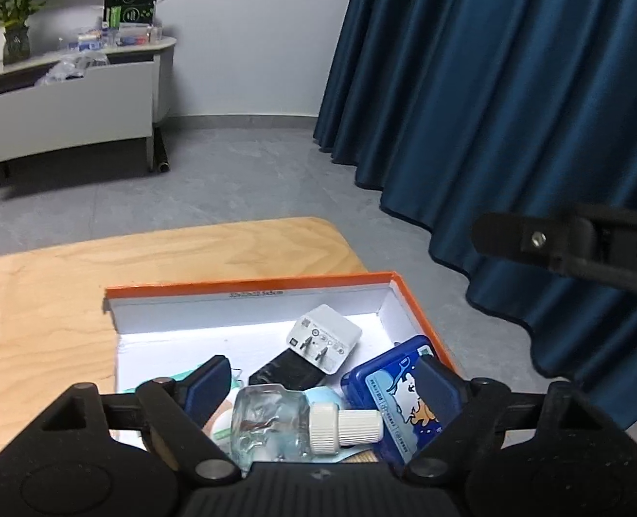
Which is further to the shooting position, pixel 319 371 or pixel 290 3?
pixel 290 3

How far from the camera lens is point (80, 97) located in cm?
75.6

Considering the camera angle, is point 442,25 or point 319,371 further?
point 442,25

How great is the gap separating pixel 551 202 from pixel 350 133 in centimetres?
84.3

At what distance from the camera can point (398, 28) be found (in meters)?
1.093

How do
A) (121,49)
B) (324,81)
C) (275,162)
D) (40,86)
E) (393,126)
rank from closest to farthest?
(40,86) < (121,49) < (393,126) < (275,162) < (324,81)

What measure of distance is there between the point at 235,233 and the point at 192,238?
4.3cm

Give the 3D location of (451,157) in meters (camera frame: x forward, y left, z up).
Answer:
(1.030, -0.403, 0.313)

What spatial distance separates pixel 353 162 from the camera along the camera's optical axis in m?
1.446

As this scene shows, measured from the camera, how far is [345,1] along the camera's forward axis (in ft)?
4.153

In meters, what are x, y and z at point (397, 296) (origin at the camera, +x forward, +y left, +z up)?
(0.286, -0.063, -0.030)

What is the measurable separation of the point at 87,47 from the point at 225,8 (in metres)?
0.579

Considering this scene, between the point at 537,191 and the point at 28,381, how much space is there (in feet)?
3.110

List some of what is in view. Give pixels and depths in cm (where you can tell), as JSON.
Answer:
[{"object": "orange-rimmed white box", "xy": [252, 284], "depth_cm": 24.9}, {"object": "wooden table", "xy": [33, 311], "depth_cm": 22.8}, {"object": "white ribbed cap", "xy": [325, 429]}, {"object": "white plug adapter", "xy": [325, 338], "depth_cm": 23.0}, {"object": "blue printed tin", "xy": [398, 394], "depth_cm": 18.4}]

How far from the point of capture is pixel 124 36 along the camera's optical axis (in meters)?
0.881

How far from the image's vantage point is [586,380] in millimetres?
717

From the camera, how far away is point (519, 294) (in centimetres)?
88.1

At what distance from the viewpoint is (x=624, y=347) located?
0.618 metres
